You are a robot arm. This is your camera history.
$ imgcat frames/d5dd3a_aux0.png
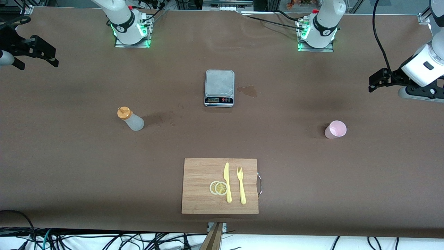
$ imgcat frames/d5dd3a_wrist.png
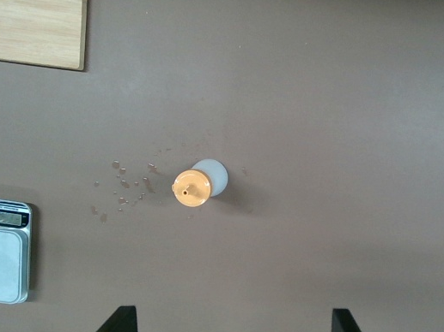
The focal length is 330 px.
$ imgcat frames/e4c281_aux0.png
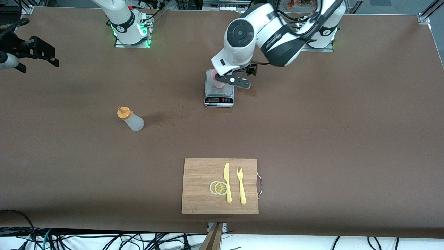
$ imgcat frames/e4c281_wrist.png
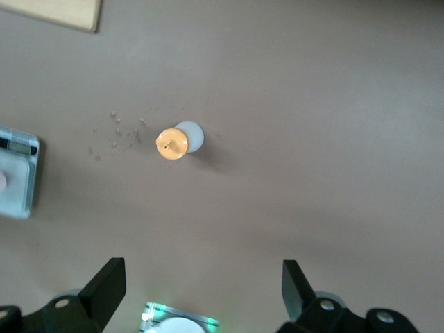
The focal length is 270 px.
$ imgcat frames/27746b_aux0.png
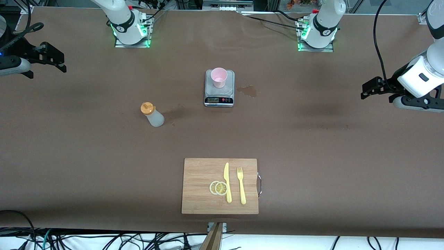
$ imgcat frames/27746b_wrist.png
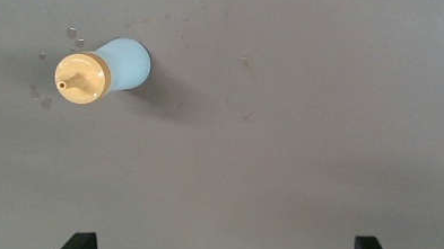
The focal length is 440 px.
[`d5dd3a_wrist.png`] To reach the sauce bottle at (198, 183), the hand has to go left.
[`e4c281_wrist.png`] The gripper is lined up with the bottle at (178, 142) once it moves 6.2cm to the left and 6.8cm up.
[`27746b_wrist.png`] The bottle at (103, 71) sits 33.2cm from the gripper's fingertips.
